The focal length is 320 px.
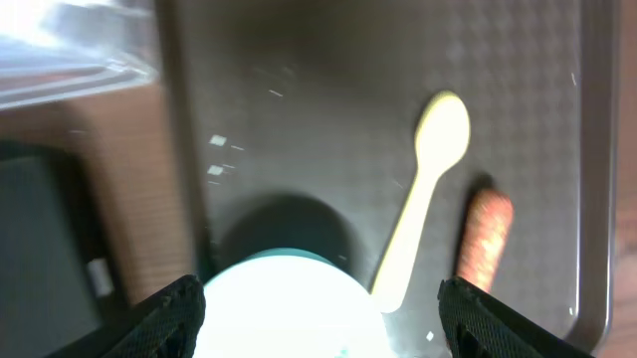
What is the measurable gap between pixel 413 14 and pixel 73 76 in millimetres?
224

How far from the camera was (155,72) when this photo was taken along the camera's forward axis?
0.680 feet

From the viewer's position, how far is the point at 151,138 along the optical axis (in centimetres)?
21.5

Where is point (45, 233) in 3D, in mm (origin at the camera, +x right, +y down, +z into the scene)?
(-163, 32, 189)

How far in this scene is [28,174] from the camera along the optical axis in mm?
188

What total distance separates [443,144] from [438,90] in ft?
0.123

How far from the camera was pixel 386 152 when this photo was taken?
0.226 m

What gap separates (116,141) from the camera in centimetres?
21.3

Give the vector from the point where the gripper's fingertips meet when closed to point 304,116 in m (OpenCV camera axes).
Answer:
(-0.010, -0.076, 0.124)

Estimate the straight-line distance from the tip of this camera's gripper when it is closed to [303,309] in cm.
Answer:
14.0

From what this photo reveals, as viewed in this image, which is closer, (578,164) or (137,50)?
(137,50)

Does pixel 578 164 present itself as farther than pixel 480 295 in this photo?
Yes

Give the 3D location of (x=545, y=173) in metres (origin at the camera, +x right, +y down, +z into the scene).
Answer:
(0.166, -0.005, 0.237)

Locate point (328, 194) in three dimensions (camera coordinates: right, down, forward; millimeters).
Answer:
(6, 10, 227)

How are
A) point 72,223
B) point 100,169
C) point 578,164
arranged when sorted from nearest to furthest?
1. point 72,223
2. point 100,169
3. point 578,164

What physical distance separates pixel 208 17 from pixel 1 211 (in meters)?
0.169

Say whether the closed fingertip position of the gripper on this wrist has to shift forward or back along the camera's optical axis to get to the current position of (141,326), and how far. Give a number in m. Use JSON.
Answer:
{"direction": "back", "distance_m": 0.032}

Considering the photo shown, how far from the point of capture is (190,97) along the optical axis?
0.694 feet

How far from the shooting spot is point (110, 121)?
21.1 cm

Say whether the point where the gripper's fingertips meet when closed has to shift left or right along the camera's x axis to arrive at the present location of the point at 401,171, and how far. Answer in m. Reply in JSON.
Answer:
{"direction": "right", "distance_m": 0.058}

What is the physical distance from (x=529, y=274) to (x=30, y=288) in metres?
0.336

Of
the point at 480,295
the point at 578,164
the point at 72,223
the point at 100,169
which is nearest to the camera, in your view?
the point at 480,295

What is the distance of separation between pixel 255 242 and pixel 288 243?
0.023 meters

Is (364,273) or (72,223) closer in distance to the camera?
(72,223)

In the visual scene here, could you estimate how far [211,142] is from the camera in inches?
8.52

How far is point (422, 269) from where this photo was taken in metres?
0.239

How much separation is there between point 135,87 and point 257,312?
17.0 centimetres
